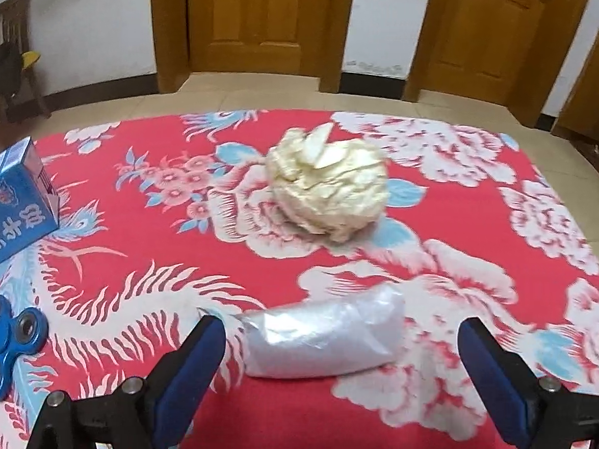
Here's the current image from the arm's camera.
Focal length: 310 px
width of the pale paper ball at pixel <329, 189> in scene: 7.0 centimeters.
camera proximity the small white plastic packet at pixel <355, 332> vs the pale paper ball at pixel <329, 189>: The small white plastic packet.
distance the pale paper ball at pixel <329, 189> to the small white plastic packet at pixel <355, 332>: 7.2 centimeters.
